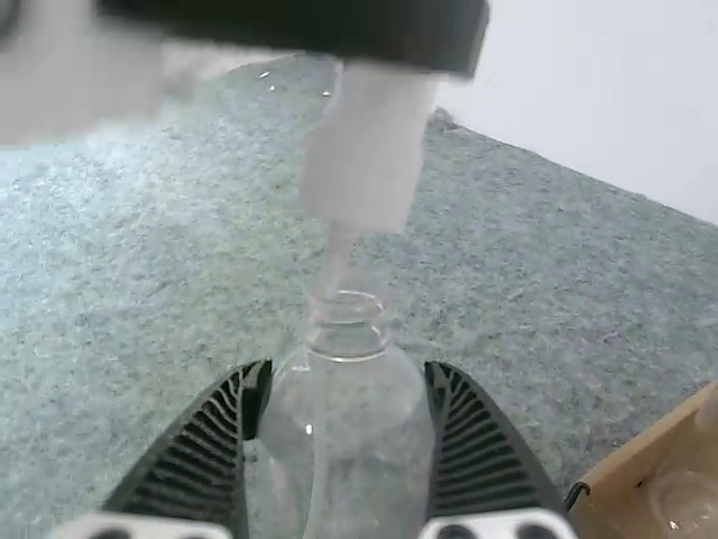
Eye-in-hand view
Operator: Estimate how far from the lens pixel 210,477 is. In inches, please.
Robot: Looks like 3.4 in.
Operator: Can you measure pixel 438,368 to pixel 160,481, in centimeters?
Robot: It comes to 6.5 cm.
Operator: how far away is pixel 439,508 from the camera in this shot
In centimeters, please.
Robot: 8.3 cm, roughly.
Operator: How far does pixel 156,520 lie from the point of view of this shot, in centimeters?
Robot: Looks like 7.3 cm.
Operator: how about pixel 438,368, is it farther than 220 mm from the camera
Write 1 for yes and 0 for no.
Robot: 0
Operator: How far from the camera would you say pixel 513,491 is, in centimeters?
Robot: Depth: 8.3 cm.
